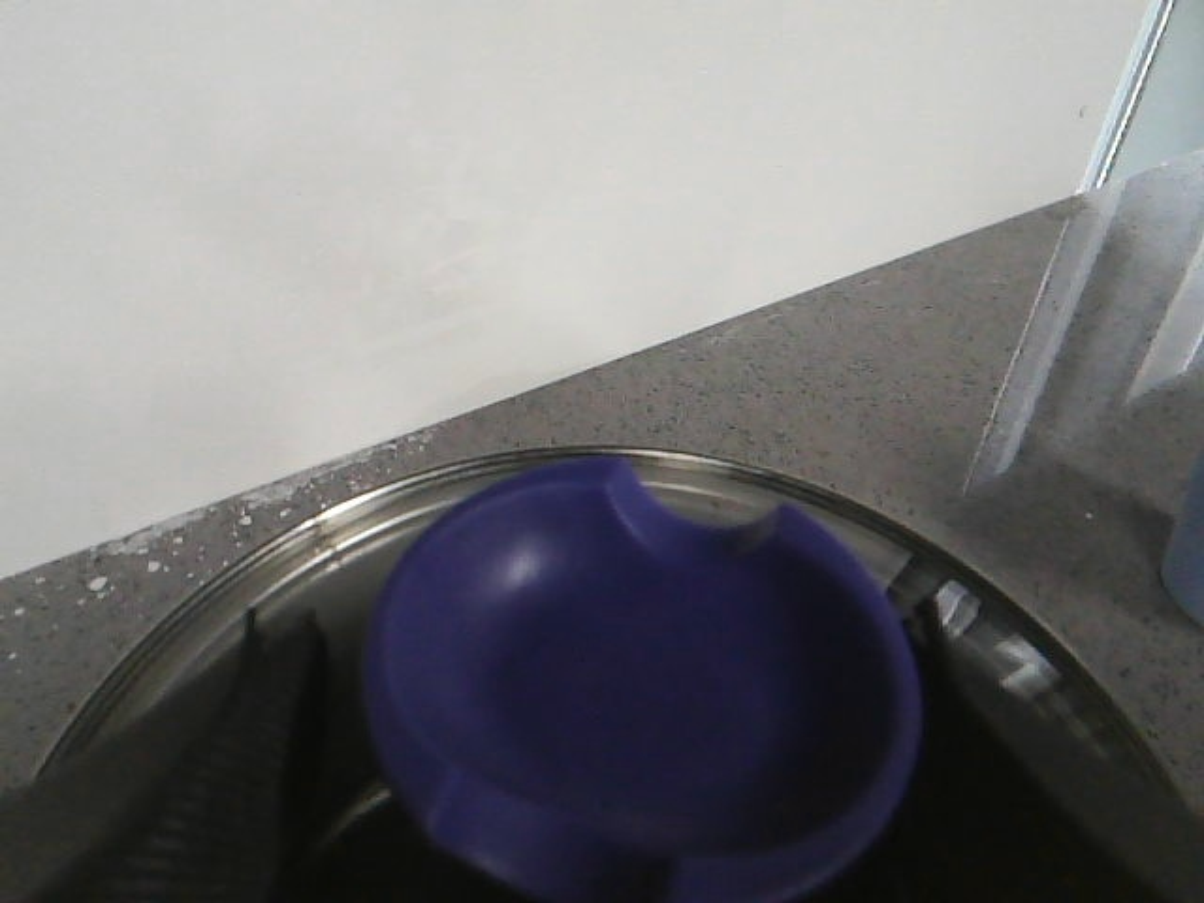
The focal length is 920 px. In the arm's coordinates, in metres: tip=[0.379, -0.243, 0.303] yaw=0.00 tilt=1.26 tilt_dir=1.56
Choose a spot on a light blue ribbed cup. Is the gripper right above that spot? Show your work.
Light blue ribbed cup: at (1176, 578)
Spot straight below the gripper: (599, 677)
Error right in the image ≈ 0.247 m
Error up in the image ≈ 0.184 m
Image right, in the arm's axes = (cos(yaw), sin(yaw)) = (cos(0.00), sin(0.00)) = (1.000, 0.000)
Image up, in the arm's axes = (-sin(yaw), cos(yaw)) = (0.000, 1.000)
Move = error right * image right + error up * image up = 0.247 * (1.000, 0.000) + 0.184 * (0.000, 1.000) = (0.247, 0.184) m
Target = tip + move = (0.379, -0.243) + (0.247, 0.184) = (0.626, -0.059) m
Distance to move = sqrt(0.247^2 + 0.184^2) = 0.308 m
Lined up (within 0.02 m)? 0.308 >= 0.02, so no
